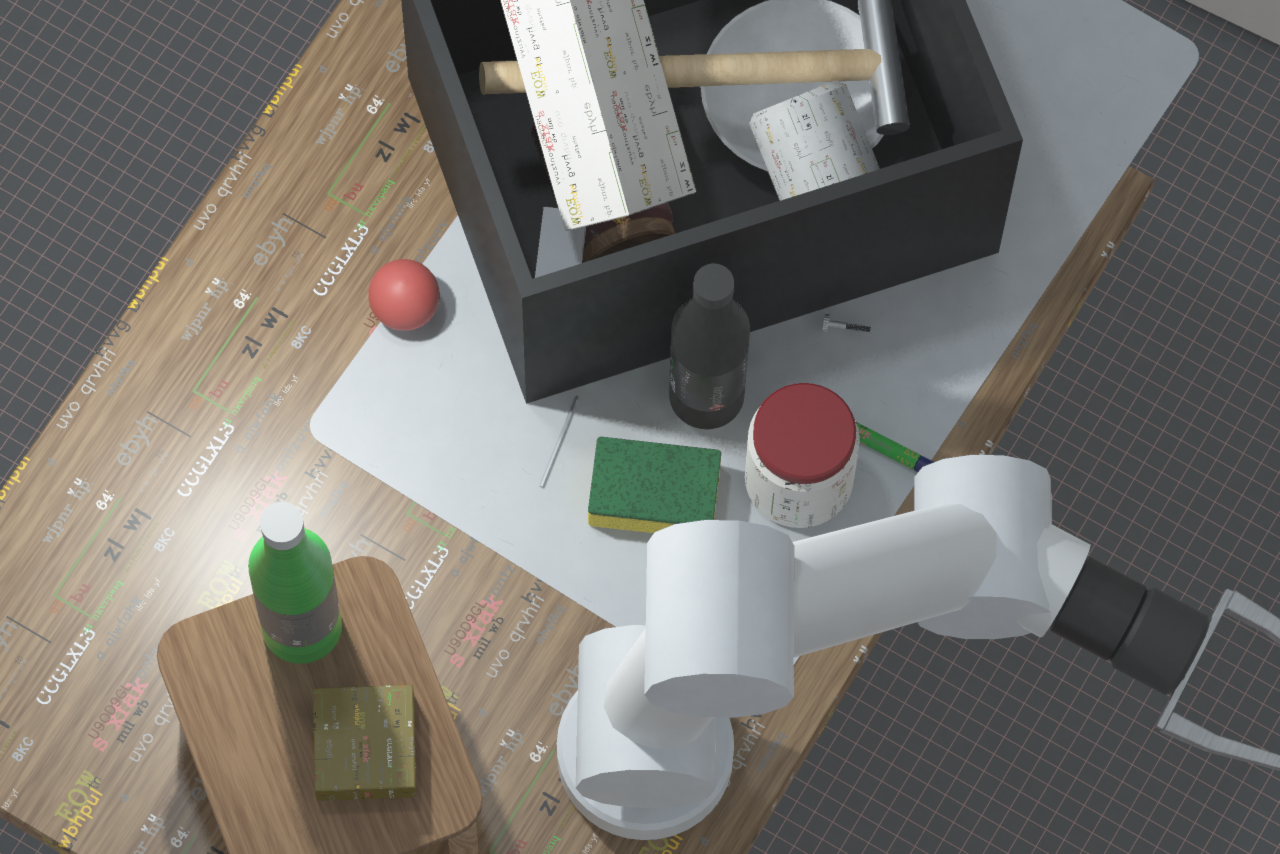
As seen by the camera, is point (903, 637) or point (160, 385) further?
point (903, 637)

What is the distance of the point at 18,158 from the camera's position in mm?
4466

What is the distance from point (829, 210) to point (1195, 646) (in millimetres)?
428

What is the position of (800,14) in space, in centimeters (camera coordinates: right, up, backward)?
(13.0, 33.4, -365.2)

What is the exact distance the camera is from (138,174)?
4461mm

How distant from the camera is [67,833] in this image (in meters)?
3.438

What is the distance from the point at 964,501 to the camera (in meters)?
3.356

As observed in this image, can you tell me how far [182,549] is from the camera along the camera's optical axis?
138.58 inches

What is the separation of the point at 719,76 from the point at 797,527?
14.08 inches

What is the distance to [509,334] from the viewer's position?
11.559 ft

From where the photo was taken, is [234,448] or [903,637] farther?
[903,637]

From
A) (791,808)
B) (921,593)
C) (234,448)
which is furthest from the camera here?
(791,808)

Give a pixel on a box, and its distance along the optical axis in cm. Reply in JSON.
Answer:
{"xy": [364, 742], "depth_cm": 329.8}

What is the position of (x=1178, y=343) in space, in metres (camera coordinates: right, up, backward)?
(0.527, 0.082, -4.408)

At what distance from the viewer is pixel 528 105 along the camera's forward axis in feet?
11.985

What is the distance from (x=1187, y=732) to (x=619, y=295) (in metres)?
0.539

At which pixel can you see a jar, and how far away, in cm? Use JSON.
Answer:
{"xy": [801, 455], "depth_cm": 343.4}

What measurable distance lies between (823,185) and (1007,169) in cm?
14.9

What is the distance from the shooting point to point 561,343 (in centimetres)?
347.1
